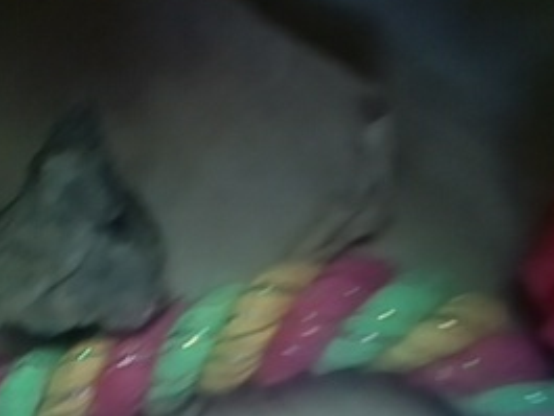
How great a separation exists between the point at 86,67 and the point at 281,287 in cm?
6.3

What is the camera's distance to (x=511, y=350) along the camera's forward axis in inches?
4.52

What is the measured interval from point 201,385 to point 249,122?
5.2 cm

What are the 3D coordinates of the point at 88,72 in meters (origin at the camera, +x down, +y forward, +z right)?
(-0.028, 0.138, -0.037)

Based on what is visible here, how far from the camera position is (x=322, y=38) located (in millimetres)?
137

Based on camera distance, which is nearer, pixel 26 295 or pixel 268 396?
pixel 26 295

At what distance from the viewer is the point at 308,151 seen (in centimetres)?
13.2

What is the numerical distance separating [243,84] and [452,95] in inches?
1.54

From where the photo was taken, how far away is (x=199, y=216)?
5.19 inches

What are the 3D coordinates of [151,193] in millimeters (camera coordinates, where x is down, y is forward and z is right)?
(-3, 133, -24)

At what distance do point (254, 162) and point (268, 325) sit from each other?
37 millimetres

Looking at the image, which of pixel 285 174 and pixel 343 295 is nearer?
pixel 343 295

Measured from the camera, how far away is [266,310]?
10.7cm

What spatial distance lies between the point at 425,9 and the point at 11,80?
0.081 m

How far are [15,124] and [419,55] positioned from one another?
0.079m

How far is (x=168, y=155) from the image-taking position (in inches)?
5.29

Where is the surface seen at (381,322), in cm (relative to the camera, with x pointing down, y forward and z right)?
(1.8, 10.9, 1.6)

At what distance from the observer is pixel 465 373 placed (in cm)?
11.3

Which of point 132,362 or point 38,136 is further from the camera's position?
point 38,136

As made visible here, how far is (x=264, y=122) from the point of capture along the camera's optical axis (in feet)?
0.439

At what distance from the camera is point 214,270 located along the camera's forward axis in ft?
0.422
